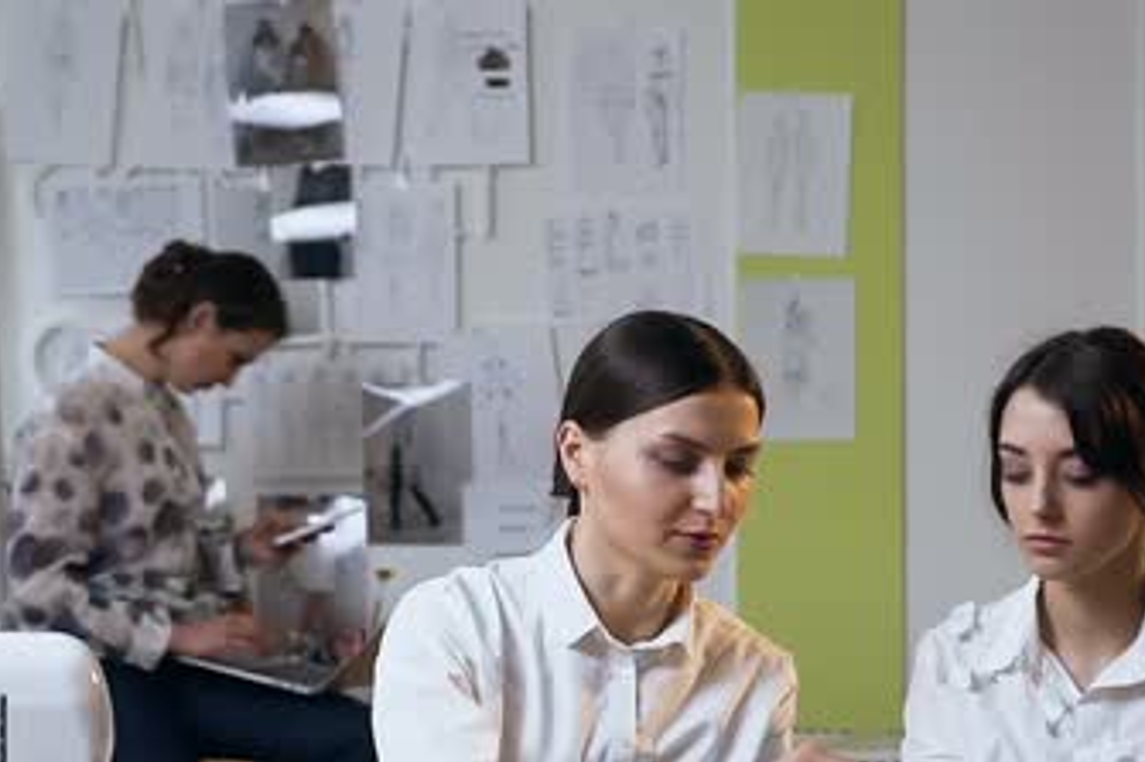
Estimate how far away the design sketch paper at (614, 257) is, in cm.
464.8
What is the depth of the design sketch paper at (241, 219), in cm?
467.2
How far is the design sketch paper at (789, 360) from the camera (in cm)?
463.3
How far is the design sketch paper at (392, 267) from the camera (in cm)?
466.0
